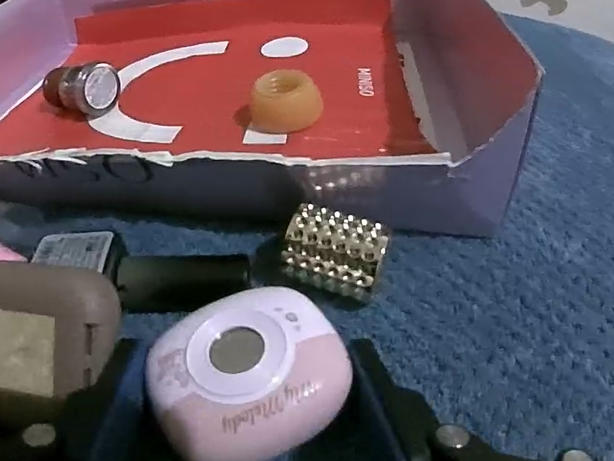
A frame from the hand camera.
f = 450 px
Prompt: Sorting the image centre and the brown case located at (38, 342) by x ascending, which comes first, the object or the centre?
Response: the object

Prompt: Sliding the brown case located at (38, 342) straight sideways out of the frame, which way is the shorter trip, right or left?
Response: left

